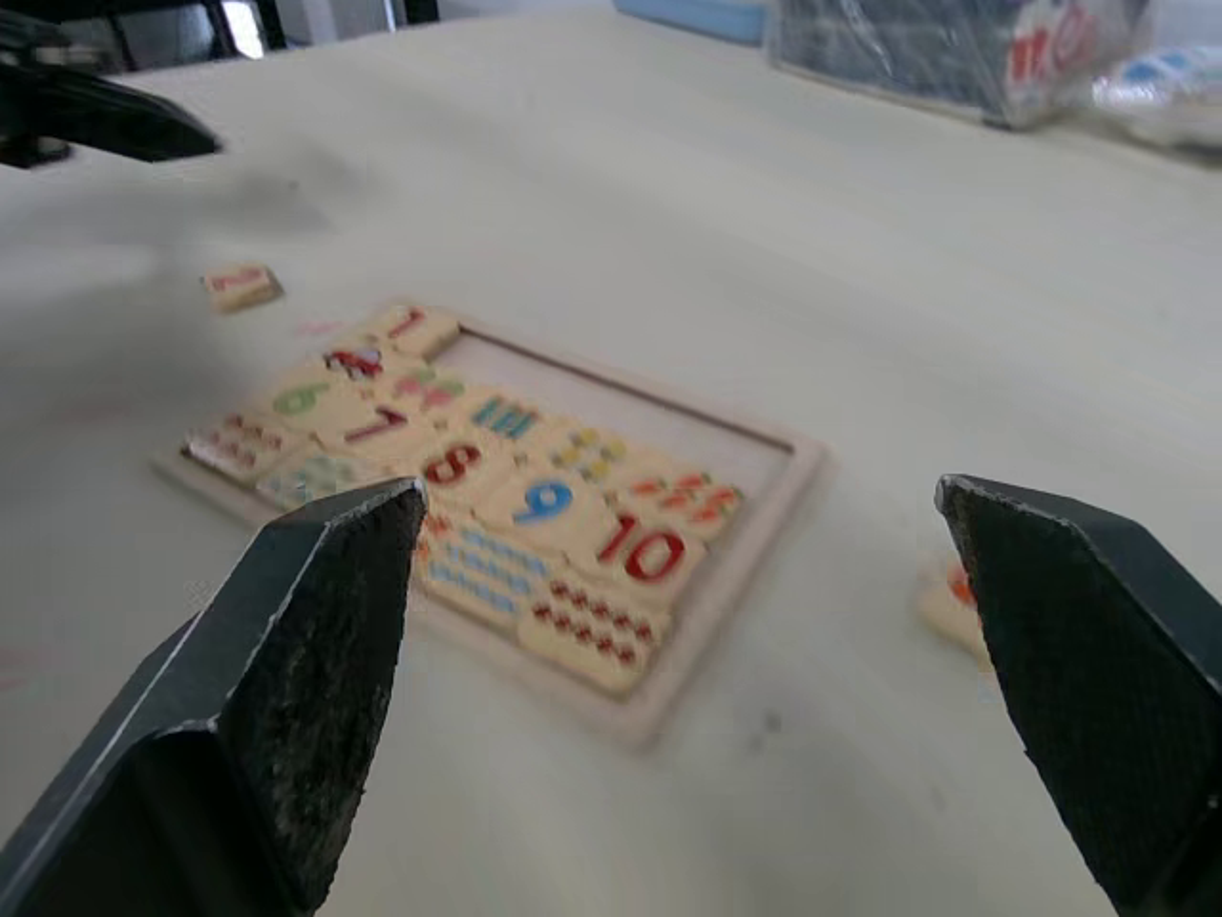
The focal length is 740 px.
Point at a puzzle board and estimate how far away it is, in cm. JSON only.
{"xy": [608, 511], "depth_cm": 23.1}
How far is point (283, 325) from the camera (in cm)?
32.5
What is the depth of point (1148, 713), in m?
0.063
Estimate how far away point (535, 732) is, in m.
0.178
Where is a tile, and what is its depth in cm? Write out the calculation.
Location: (604, 639)
Edge pixels: (533, 602), (651, 661)
Apparent size = √((651 - 533)² + (661 - 602)²) = 132 px
Physical size ≈ 3.6 cm
Distance = focal length · physical size / apparent size = 740 · 3.6 / 132 = 20.2 cm
